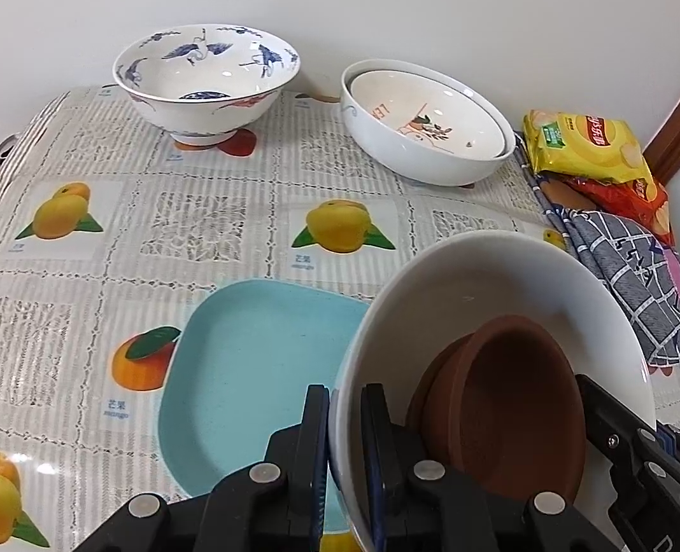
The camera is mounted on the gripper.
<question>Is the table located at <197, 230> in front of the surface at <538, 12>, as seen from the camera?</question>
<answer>Yes.</answer>
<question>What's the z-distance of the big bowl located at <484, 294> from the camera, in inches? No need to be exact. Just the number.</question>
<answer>5</answer>
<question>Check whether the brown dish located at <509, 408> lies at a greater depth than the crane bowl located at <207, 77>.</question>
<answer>No.</answer>
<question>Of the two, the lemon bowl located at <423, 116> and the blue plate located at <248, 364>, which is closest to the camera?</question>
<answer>blue plate</answer>
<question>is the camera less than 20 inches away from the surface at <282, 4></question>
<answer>Yes.</answer>
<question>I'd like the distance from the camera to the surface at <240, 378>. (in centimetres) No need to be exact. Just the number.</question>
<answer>23</answer>
